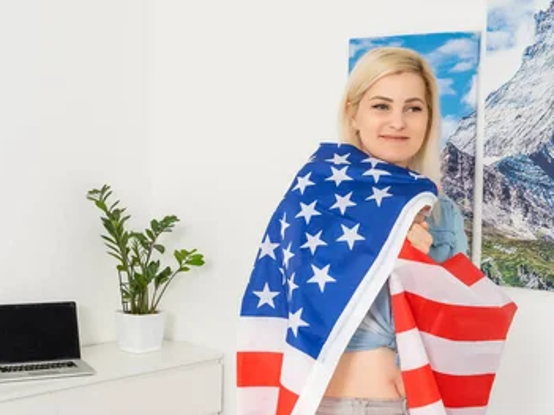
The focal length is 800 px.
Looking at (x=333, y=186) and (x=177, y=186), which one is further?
(x=177, y=186)

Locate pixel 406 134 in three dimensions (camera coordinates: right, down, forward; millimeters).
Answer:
(320, -180, 1962)

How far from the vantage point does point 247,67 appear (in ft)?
10.6

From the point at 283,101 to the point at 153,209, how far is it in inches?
34.7

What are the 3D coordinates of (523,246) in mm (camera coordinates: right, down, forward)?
(763, 122, 2430)

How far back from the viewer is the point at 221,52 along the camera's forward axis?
10.9 ft

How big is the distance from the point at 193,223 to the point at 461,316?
6.08 feet

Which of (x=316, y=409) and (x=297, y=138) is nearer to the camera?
(x=316, y=409)

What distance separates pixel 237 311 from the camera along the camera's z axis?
3.25m

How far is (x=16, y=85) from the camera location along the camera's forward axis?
123 inches

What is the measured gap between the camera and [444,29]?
262 cm

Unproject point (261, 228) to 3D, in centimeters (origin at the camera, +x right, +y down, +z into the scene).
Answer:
(-6, 8, 319)

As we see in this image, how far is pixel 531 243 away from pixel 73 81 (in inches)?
76.2

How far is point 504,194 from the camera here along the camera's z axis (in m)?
2.47

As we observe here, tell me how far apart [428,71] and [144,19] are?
190 cm

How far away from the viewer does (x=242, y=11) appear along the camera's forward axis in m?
3.26

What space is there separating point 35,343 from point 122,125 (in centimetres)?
99

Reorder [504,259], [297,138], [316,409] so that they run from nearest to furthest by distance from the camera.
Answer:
[316,409], [504,259], [297,138]

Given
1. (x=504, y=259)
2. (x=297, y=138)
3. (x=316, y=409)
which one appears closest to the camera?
(x=316, y=409)

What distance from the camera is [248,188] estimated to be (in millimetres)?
3239

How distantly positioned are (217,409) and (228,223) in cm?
76

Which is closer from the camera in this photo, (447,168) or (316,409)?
(316,409)

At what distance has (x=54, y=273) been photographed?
10.7ft
